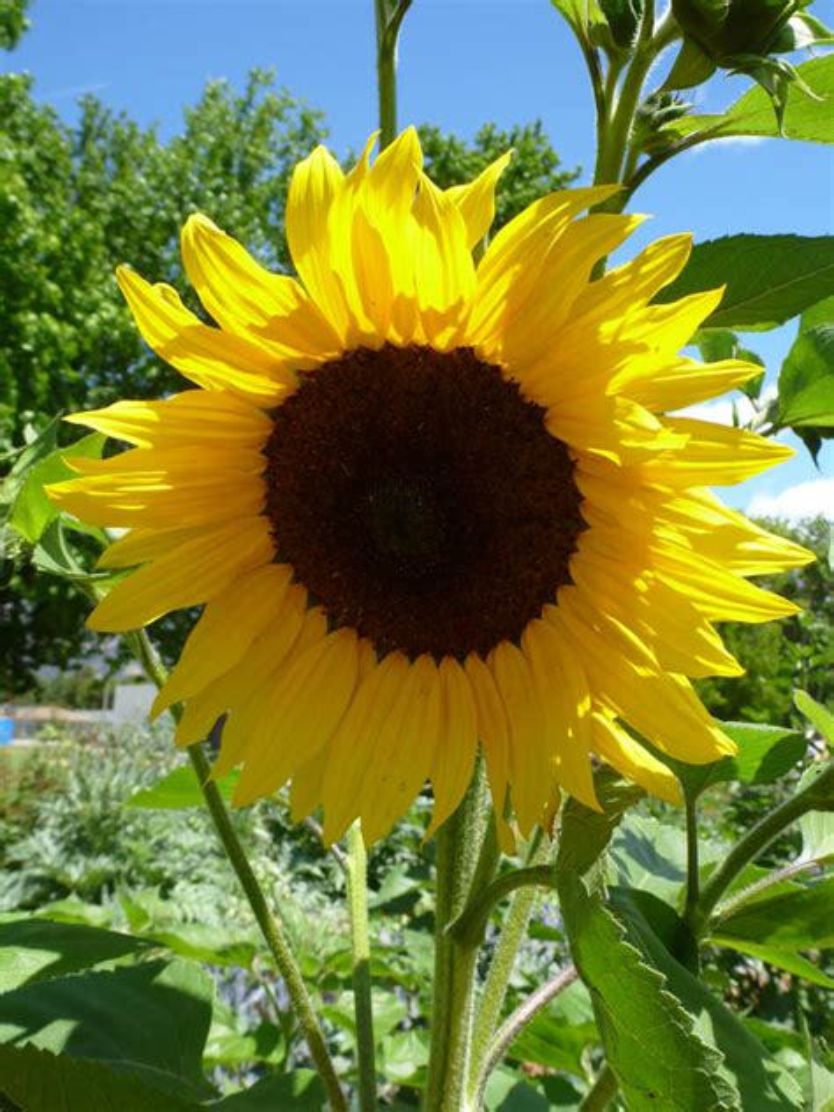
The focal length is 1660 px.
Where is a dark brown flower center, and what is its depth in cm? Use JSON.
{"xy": [423, 500], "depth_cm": 59.1}
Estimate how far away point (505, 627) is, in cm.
58.9
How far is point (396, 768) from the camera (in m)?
0.57
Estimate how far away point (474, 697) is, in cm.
58.3
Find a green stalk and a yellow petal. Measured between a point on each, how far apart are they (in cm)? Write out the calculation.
Green stalk: pixel (252, 894), depth ~ 56.7 cm
Yellow petal: pixel (182, 421), depth ~ 55.6 cm
Offset in the image plane ~ 16.3 cm
Depth offset = 56.7 - 55.6 = 1.1 cm
Total distance = sqrt(offset in the image plane**2 + depth offset**2) = sqrt(16.3**2 + 1.1**2) = 16.3 cm
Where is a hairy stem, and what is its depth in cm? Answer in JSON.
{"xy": [361, 970], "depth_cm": 58.1}
